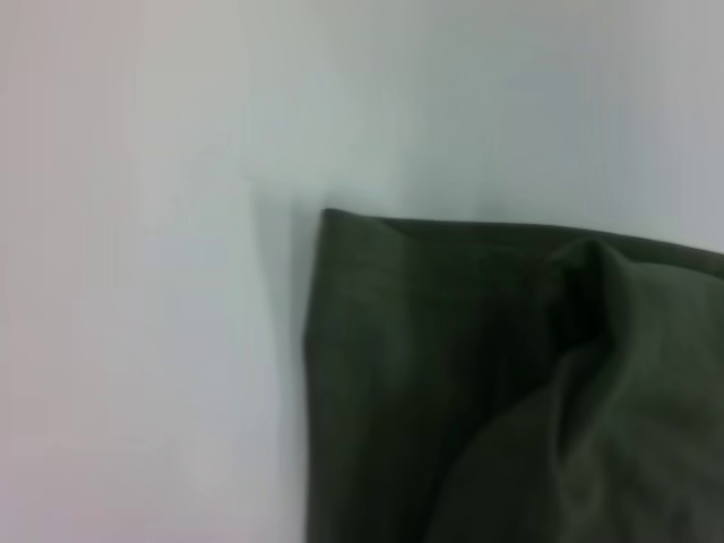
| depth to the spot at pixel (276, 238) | 19.4 cm |
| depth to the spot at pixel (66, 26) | 17.4 cm |
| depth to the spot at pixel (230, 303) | 18.6 cm |
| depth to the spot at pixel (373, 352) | 20.1 cm |
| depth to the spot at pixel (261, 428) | 18.7 cm |
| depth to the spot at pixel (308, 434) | 19.4 cm |
